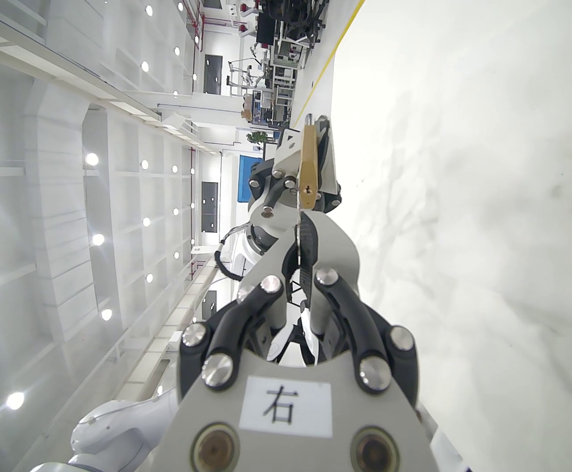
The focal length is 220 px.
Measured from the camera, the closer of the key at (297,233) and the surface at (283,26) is the key at (297,233).
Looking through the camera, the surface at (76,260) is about 2.93 m away.
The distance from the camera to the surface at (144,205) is 4.44 m.
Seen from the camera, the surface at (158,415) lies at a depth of 0.38 m.
